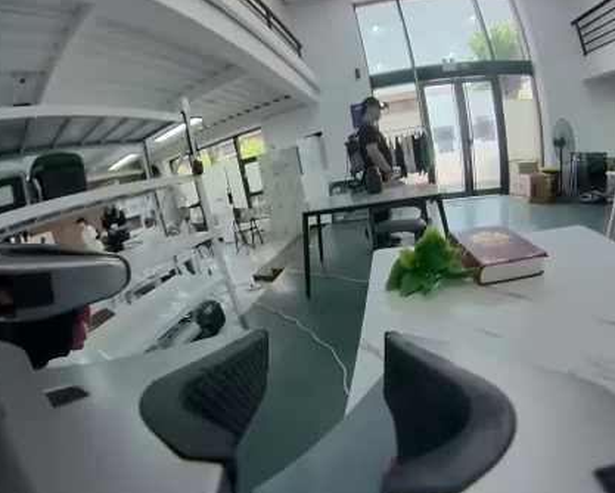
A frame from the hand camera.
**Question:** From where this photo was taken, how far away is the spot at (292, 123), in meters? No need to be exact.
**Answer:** Somewhere near 4.02 meters.

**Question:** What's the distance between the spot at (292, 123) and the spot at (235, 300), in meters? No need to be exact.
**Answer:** Looks like 3.62 meters.

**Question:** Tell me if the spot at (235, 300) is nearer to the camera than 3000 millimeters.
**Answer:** yes

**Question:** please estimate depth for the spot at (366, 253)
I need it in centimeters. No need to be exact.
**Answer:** The spot at (366, 253) sits about 255 centimeters away.

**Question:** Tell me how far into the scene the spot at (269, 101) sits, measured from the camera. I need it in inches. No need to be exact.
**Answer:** It's roughly 151 inches from the lens.

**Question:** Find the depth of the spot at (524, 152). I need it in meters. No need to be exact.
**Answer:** About 2.93 meters.

